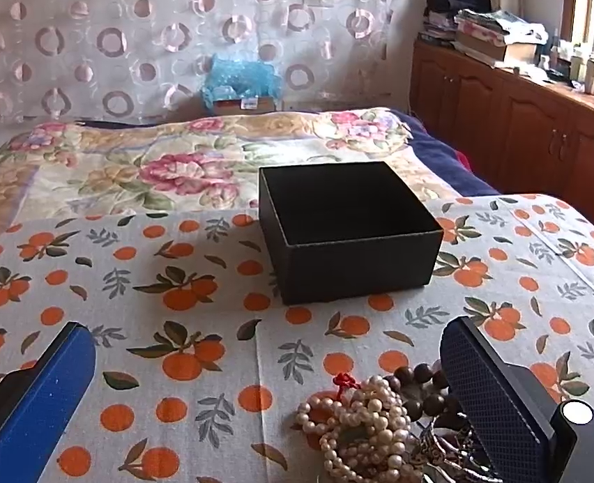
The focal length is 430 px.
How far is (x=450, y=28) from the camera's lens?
192.2 centimetres

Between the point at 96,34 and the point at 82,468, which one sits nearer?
the point at 82,468

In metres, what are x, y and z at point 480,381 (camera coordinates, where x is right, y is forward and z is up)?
(0.044, 0.092, -0.034)

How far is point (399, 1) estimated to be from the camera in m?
2.02

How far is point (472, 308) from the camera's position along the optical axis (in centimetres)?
33.3

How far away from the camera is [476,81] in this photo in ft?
5.83

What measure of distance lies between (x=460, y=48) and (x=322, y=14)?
723 mm

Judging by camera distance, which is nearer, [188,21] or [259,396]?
[259,396]

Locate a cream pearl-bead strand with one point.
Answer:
[362, 426]

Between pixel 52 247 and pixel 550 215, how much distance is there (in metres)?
0.56

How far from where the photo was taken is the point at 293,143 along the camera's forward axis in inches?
53.89

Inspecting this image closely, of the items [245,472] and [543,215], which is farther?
[543,215]

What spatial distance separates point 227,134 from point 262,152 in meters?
0.17

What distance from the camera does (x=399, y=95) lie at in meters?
2.31

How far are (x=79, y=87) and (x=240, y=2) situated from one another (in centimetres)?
91.6

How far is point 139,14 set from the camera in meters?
1.74

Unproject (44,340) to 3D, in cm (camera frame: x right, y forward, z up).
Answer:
(-18.5, 27.3, -7.8)

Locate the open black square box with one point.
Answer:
(348, 231)

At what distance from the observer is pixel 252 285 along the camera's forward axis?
347mm
